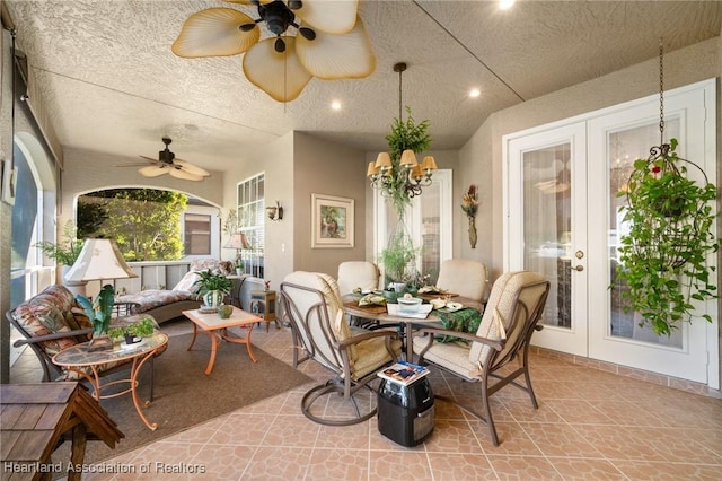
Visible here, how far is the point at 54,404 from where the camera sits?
1036 millimetres

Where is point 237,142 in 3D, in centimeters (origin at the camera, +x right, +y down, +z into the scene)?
(-205, -162, 484)

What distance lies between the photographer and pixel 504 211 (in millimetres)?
3592

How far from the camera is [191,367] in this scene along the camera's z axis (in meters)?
2.99

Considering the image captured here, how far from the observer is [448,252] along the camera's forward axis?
192 inches

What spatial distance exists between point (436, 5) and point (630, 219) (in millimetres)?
2331

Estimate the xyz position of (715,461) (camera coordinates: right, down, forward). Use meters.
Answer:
(2.06, 1.28, 1.69)

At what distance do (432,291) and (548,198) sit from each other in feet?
5.83

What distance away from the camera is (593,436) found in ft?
6.23

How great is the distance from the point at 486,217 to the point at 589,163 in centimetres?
129

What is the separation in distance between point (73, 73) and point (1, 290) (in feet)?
6.92

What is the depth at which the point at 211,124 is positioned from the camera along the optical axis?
4.09 metres

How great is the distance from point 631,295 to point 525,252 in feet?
3.58

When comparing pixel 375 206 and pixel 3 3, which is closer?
pixel 3 3

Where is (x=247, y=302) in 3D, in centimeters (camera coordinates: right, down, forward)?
(-210, 114, 540)

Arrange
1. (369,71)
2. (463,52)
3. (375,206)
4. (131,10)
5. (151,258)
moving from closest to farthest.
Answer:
1. (369,71)
2. (131,10)
3. (463,52)
4. (375,206)
5. (151,258)

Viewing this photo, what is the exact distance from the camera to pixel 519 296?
5.90ft

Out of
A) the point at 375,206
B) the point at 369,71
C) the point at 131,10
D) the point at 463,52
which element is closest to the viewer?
the point at 369,71

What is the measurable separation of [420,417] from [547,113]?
3.36 meters

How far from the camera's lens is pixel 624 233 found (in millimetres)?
2791

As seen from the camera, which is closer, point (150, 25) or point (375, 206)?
point (150, 25)

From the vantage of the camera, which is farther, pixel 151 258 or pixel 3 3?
pixel 151 258

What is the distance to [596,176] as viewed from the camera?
294 cm
